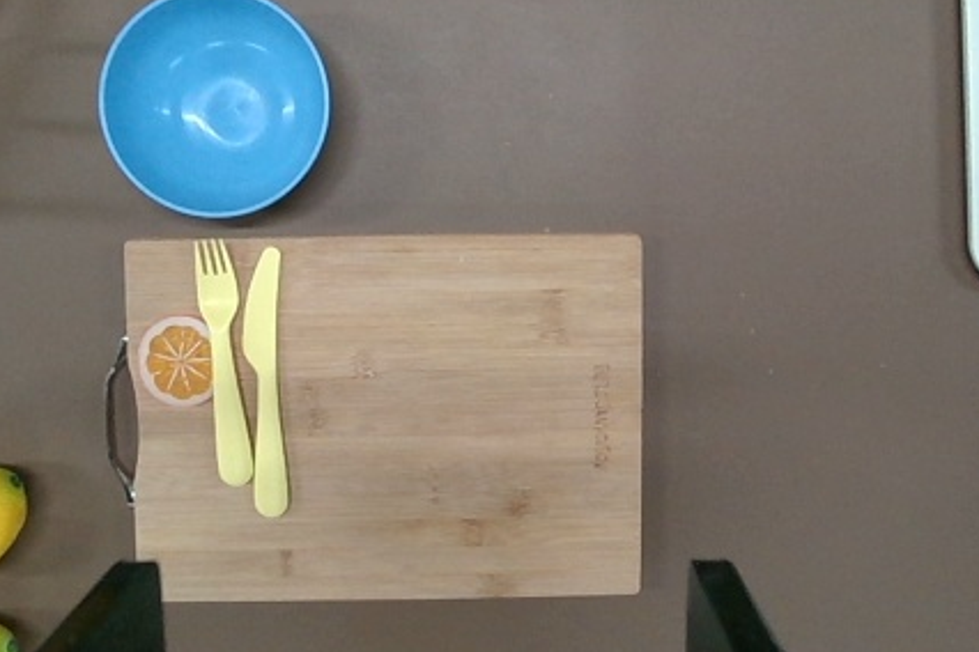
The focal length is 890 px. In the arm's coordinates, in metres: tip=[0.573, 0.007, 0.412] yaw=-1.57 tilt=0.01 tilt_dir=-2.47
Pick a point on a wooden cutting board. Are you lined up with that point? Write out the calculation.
Wooden cutting board: at (463, 370)
Where the gripper would land: (464, 281)
Gap right in the image ≈ -0.002 m
Gap up in the image ≈ -0.057 m
Image right, in the arm's axes = (cos(yaw), sin(yaw)) = (cos(-1.57), sin(-1.57)) = (0.001, -1.000)
Image up, in the arm's axes = (-sin(yaw), cos(yaw)) = (1.000, 0.001)
Move = gap right × image right + gap up × image up = -0.002 × (0.001, -1.000) + (-0.057) × (1.000, 0.001) = (-0.057, 0.002) m
Goal = tip + move = (0.573, 0.007) + (-0.057, 0.002) = (0.516, 0.009) m
Distance to move = √((-0.057)² + 0.002²) = 0.057 m
Lined up (within 0.02 m)? 0.057 ≥ 0.02, so no
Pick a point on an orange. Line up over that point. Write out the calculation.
Orange: at (178, 343)
Where the gripper would land: (464, 281)
Gap right in the image ≈ -0.183 m
Gap up in the image ≈ -0.036 m
Image right, in the arm's axes = (cos(yaw), sin(yaw)) = (cos(-1.57), sin(-1.57)) = (0.001, -1.000)
Image up, in the arm's axes = (-sin(yaw), cos(yaw)) = (1.000, 0.001)
Move = gap right × image right + gap up × image up = -0.183 × (0.001, -1.000) + (-0.036) × (1.000, 0.001) = (-0.036, 0.183) m
Goal = tip + move = (0.573, 0.007) + (-0.036, 0.183) = (0.537, 0.190) m
Distance to move = √((-0.036)² + 0.183²) = 0.187 m
Already lined up (within 0.02 m)? 0.187 ≥ 0.02, so no
